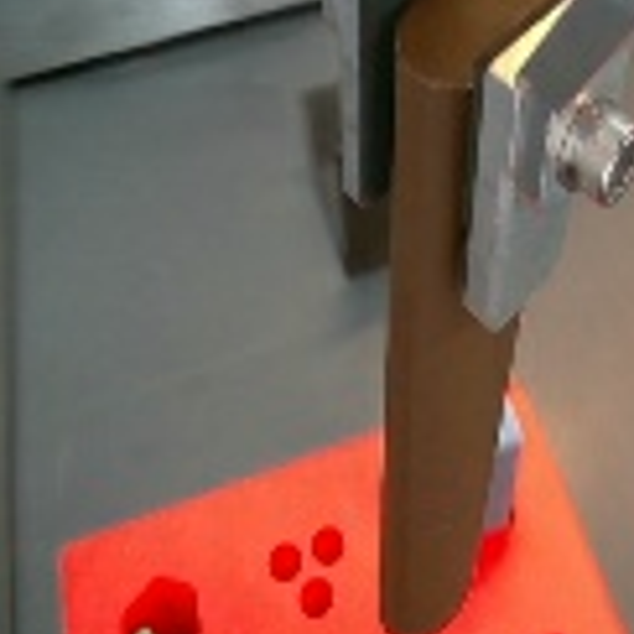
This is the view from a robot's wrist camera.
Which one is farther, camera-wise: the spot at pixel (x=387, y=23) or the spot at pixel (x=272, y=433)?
My answer is the spot at pixel (x=272, y=433).
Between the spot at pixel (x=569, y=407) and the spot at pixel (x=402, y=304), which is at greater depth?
Probably the spot at pixel (x=569, y=407).
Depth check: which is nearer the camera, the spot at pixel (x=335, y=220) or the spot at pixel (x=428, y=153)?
Pretty sure it's the spot at pixel (x=428, y=153).
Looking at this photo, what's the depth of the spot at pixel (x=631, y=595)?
It's about 39.5 cm away.
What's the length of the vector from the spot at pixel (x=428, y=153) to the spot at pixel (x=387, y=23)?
Roughly 1.8 cm in a straight line.
